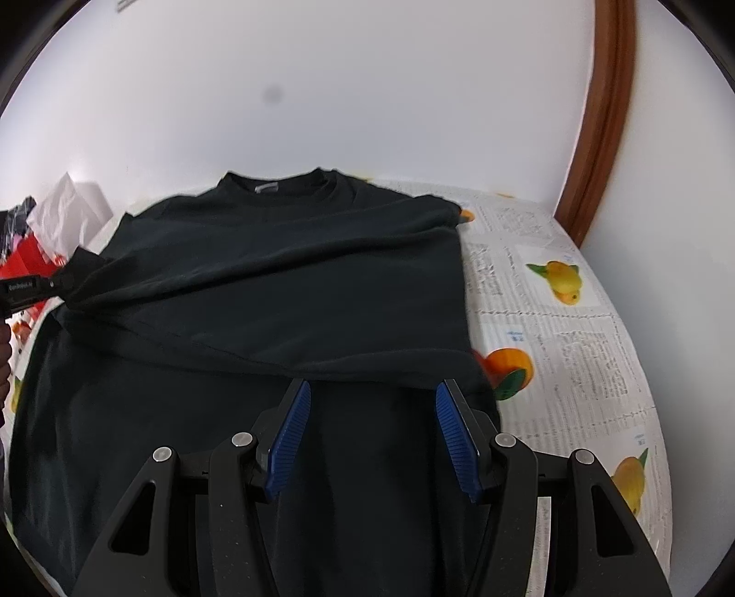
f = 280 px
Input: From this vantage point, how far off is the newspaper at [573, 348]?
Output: 21.7 cm
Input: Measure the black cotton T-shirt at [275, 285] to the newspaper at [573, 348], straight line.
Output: 28.0 cm
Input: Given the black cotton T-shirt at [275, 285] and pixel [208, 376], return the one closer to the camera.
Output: pixel [208, 376]
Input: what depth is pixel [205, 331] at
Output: 21.1 cm
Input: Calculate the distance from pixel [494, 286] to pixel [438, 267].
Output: 6.9 cm
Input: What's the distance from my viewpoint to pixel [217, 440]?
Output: 15.2 cm
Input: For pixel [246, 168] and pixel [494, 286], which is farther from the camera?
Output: pixel [246, 168]
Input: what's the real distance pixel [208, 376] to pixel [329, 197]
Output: 25.8 cm
